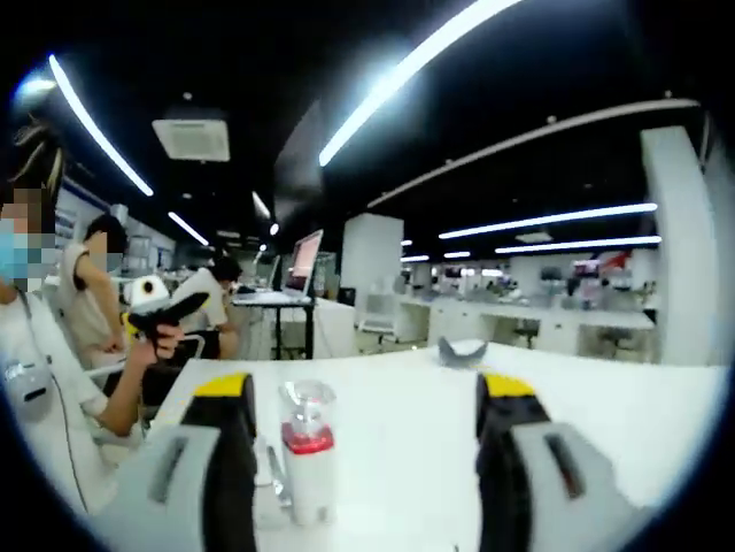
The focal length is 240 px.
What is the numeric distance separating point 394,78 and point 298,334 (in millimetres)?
2282

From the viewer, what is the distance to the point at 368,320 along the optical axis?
298.7cm

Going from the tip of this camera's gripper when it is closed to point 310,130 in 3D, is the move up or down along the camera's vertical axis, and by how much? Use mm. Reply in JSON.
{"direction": "up", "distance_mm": 540}

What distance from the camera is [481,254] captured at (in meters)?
5.23

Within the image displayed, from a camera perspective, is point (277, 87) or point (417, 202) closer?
point (277, 87)

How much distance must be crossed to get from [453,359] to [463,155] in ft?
9.66

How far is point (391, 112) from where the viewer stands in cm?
222.9

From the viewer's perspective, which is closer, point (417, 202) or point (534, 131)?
point (534, 131)

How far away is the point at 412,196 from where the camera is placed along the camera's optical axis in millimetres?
4418

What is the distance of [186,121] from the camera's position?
1638mm

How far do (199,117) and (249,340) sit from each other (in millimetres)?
2403

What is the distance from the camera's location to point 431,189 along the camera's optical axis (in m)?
4.05

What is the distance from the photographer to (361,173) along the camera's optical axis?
3666mm

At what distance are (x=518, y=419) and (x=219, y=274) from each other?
5.855 ft

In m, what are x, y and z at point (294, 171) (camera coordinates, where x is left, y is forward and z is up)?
(0.280, 0.862, 0.399)

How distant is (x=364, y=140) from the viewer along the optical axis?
280.4 cm

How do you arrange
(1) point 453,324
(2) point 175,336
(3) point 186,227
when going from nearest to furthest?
1. (2) point 175,336
2. (1) point 453,324
3. (3) point 186,227

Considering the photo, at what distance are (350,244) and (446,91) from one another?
3904 millimetres

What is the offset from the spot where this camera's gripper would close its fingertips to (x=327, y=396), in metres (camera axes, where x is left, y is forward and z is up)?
(0.038, 0.026, -0.031)

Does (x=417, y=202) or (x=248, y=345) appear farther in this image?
(x=417, y=202)

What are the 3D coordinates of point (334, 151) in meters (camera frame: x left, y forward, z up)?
(0.354, 2.495, 1.395)

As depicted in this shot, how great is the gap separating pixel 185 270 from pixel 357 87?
17.189 ft

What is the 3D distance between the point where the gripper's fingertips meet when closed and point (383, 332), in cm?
280.5

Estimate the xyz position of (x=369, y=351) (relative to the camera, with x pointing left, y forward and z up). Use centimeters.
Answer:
(-4.5, 303.0, -101.6)

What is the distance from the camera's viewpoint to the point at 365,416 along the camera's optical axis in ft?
1.27

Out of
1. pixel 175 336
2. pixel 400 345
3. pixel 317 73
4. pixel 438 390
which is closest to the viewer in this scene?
pixel 175 336

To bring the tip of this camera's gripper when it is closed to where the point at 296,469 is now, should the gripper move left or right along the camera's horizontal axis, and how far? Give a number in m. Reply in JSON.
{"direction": "left", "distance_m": 0.063}
